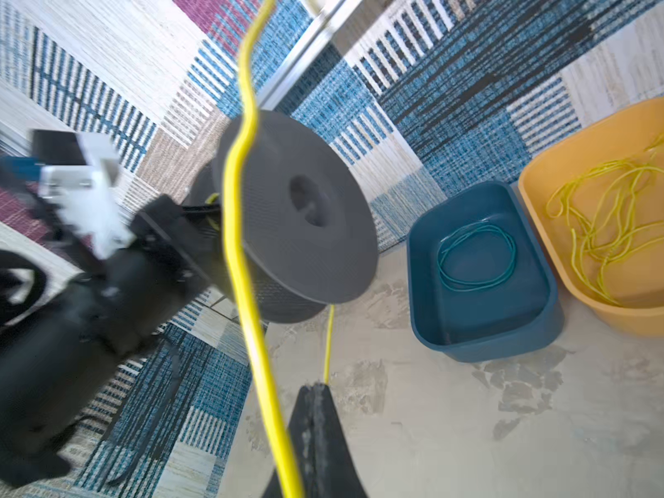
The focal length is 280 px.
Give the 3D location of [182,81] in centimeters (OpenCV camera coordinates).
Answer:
(-26.2, -27.5, 47.0)

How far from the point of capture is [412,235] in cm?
50.3

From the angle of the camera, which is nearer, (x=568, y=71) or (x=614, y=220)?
(x=614, y=220)

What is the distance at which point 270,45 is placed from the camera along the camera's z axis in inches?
16.80

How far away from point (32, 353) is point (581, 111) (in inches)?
25.81

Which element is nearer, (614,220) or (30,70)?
(614,220)

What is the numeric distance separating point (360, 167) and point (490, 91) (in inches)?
9.05

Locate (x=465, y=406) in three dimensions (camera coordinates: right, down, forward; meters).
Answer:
(0.159, 0.178, 0.353)

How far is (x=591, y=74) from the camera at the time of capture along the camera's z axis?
0.415 metres

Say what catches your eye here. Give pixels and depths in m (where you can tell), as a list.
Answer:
- blue bin (480, 328): 0.393 m
- teal coil (476, 254): 0.465 m
- spool (298, 216): 0.254 m
- yellow bin (652, 310)
- yellow cable (328, 345)

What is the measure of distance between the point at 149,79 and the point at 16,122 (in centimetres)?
37.6

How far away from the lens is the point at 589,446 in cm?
26.8

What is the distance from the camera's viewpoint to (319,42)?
0.376 meters

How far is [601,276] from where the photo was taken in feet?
1.071

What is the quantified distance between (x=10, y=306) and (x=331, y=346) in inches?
20.05

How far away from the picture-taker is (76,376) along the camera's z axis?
13.4cm

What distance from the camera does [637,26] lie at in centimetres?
37.8

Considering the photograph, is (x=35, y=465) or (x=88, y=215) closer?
(x=35, y=465)
